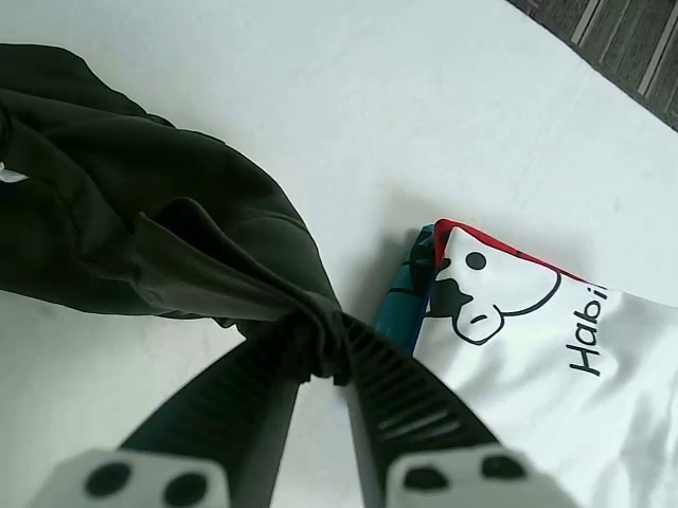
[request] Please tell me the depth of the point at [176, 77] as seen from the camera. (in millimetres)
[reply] 303
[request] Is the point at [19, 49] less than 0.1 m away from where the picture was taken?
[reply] nope
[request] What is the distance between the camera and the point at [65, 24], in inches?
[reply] 11.5
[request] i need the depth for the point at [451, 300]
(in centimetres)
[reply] 25.3
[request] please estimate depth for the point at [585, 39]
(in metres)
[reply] 1.255
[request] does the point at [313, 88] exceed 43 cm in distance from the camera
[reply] nope
